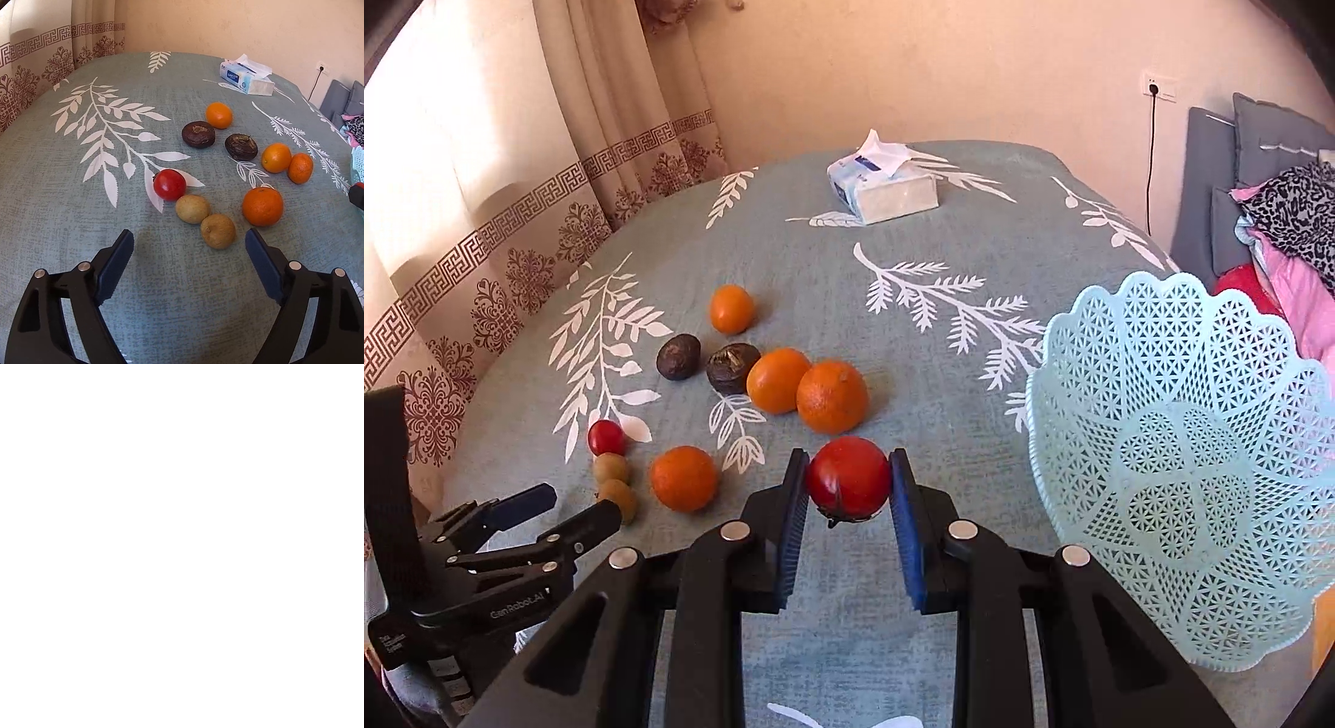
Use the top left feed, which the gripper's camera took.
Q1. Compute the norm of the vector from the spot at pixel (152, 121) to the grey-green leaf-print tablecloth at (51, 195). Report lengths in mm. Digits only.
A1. 165

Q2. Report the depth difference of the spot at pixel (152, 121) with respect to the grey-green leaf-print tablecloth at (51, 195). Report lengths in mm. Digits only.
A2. 91

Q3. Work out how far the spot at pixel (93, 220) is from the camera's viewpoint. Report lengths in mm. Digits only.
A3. 136

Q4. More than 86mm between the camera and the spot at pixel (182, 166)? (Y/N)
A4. Y

